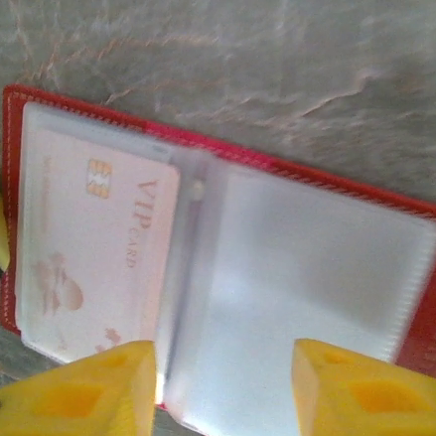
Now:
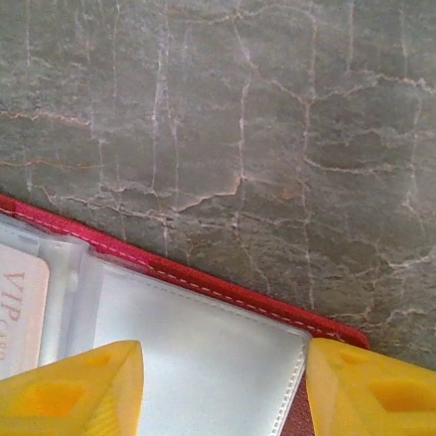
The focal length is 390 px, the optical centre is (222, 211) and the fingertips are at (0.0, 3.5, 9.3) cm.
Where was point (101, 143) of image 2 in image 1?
[228, 58]
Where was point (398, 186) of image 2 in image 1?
out of view
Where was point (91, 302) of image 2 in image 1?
[216, 207]
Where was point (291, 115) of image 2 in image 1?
[419, 7]
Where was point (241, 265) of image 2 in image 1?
[364, 163]
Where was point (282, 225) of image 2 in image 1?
[407, 119]
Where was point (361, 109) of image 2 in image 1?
out of view
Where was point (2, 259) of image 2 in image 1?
[136, 170]
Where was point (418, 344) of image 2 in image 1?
out of view
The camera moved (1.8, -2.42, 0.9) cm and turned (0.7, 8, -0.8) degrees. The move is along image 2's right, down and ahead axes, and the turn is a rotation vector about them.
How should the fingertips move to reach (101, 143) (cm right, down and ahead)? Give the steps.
In image 1: (228, 58)
Lens distortion: small
Corrected for the turn = (228, 58) rotated by (-0.7, -8, 0.8) degrees = (176, 62)
Parallax in y = 62 - 143 = -81 px
Pixels from centre = 62 - 211 = -149 px
Depth = (focal length * move down - pixels from centre * move ahead) / parallax = (390 * (-2.42) - (-149) * 0.9) / (-81) = (-943.8 - (-134.1)) / (-81) = -809.7 / (-81) = 10.0 cm
Right of the camera = (x - centre x) * depth / focal length = (101 - 222) * 10.0 / 390 = -3.1 cm
Down from the camera = (y - centre y) * depth / focal length = (143 - 211) * 10.0 / 390 = -1.7 cm
Offset = (right, down, depth) - fingertips = (-3.1, -1.7, 10.0) - (0.0, 3.5, 9.3) = (-3.1, -5.2, 0.7) cm
Would the fingertips close on that exact spot? no
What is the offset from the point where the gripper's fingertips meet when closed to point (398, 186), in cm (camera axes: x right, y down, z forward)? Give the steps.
In image 1: out of view, so can't triangulate
Depth ≈ 8.3 cm
Right of the camera = (x - centre x) * depth / focal length = (398 - 222) * 8.3 / 390 = 3.7 cm
Down from the camera = (y - centre y) * depth / focal length = (186 - 211) * 8.3 / 390 = -0.5 cm
Offset = (right, down, depth) - fingertips = (3.7, -0.5, 8.3) - (0.0, 3.5, 9.3) = (3.7, -4.0, -1.0) cm
Would the fingertips close on that exact spot? no
